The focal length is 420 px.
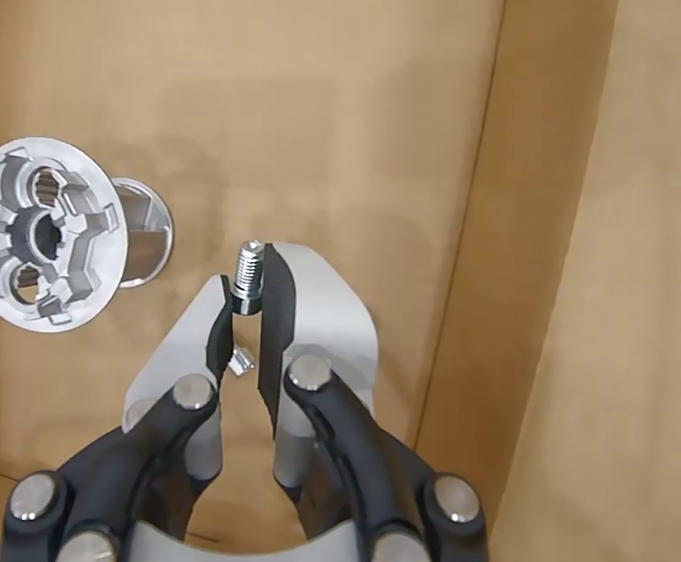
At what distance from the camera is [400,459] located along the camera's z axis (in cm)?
8.0

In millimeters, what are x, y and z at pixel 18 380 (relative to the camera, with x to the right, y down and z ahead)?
(-148, 48, 174)

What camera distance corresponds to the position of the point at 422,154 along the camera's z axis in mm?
155

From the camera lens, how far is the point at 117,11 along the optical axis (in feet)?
0.47

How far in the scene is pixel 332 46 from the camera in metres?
0.15

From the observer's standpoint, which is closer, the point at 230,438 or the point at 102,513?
the point at 102,513

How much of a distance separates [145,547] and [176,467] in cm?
2.0

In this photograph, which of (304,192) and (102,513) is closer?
(102,513)

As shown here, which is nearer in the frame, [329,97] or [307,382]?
[307,382]

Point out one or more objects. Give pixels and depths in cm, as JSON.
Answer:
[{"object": "small bolt", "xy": [246, 273], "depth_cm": 11.6}, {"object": "flanged hub", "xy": [37, 232], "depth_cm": 11.1}]

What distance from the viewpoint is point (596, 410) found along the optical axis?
0.10 metres

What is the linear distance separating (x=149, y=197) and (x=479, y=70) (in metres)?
0.13

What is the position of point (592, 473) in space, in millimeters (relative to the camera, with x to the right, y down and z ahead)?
(57, 44, 106)

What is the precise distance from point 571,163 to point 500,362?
0.177 feet

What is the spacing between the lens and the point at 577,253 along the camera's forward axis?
3.88 inches

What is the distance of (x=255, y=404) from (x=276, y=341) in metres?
0.09

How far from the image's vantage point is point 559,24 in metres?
0.11

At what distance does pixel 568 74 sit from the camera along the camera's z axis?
0.10 m
